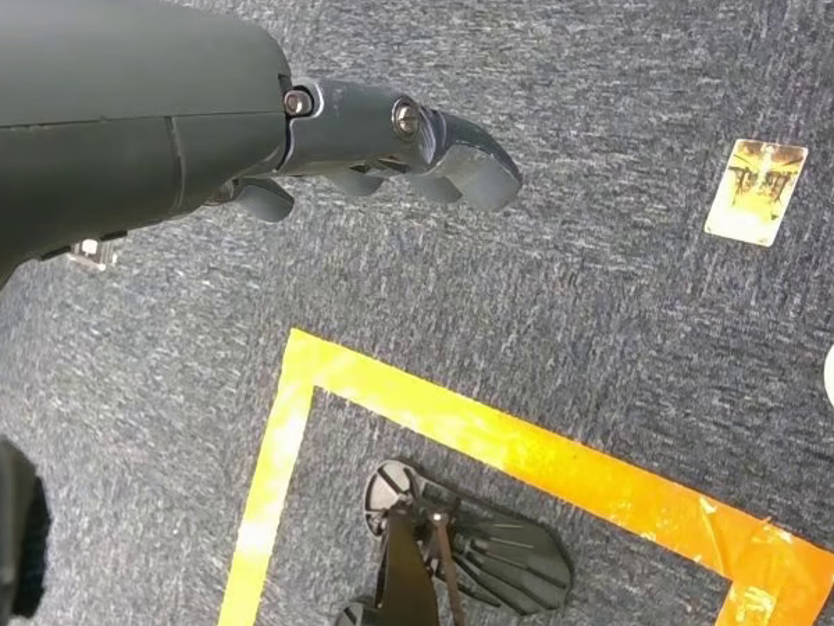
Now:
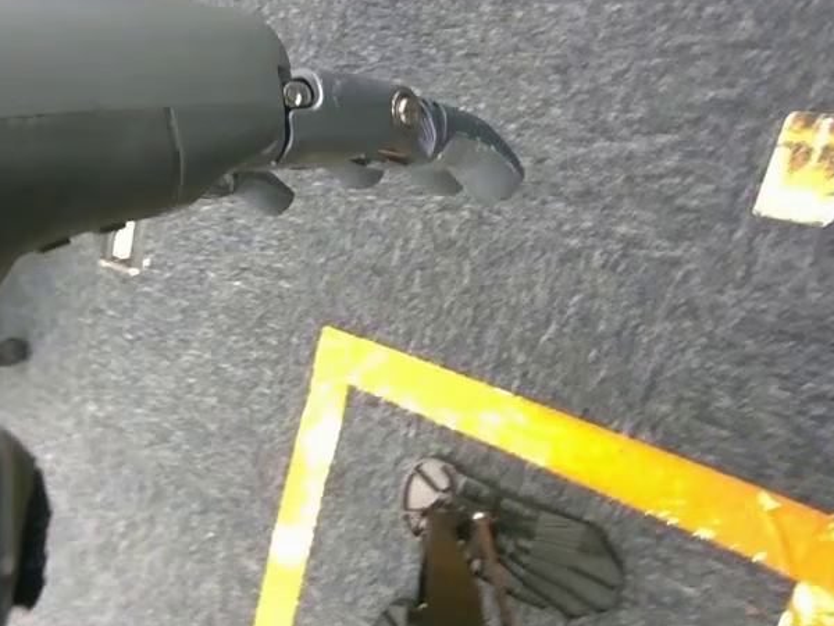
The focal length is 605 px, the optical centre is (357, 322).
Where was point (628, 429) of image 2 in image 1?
[581, 435]
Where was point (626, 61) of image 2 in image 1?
[587, 82]
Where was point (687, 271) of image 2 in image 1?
[639, 287]
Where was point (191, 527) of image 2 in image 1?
[155, 524]
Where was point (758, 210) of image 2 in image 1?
[707, 230]
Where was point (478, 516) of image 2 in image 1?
[437, 518]
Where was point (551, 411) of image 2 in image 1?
[508, 416]
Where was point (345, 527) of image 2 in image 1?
[308, 526]
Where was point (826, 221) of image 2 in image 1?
[767, 243]
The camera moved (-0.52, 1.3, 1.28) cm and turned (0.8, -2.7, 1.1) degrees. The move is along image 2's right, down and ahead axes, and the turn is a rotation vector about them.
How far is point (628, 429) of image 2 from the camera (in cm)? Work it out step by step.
In image 1: (581, 435)
Lens distortion: small
With the camera's turn undone = (581, 435) rotated by (-0.8, 2.7, -1.1) degrees = (617, 441)
Shift in y = 441 − 429 = 12 px
Pixels from centre = 441 − 322 = 119 px
Depth = (focal length × move down − pixels from centre × move ahead) ÷ shift = (605 × 1.3 − 119 × 1.28) ÷ 12 = (786.5 − 152.32) ÷ 12 = 634.18 ÷ 12 = 52.8 cm
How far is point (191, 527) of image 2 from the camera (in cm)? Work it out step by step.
In image 1: (155, 524)
Lens distortion: small
With the camera's turn undone = (155, 524) rotated by (-0.8, 2.7, -1.1) degrees = (189, 534)
Shift in y = 534 − 527 = 7 px, too small to triangulate
Depth ≈ 80.8 cm
